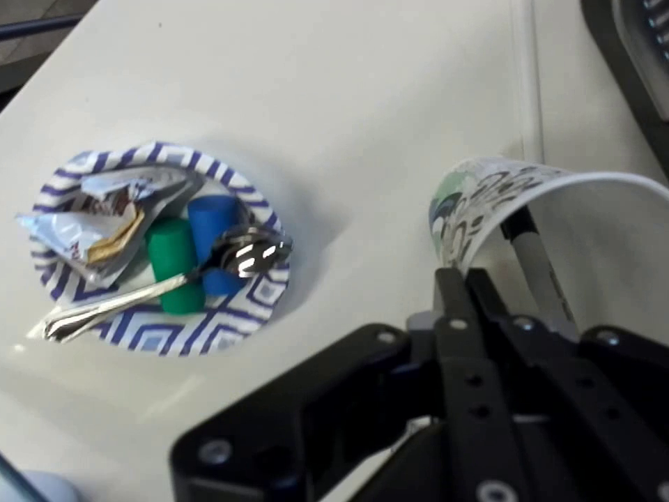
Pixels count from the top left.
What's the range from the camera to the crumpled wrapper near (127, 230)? The crumpled wrapper near (127, 230) appears at a camera distance of 302 mm.
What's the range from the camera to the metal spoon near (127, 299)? The metal spoon near (127, 299) appears at a camera distance of 323 mm.
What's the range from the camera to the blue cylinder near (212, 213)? The blue cylinder near (212, 213) appears at a camera distance of 312 mm.
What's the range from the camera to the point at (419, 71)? The point at (419, 71) appears at a camera distance of 304 mm.
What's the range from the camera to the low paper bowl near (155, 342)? The low paper bowl near (155, 342) appears at a camera distance of 349 mm.
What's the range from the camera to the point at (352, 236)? The point at (352, 236) appears at a camera distance of 355 mm.
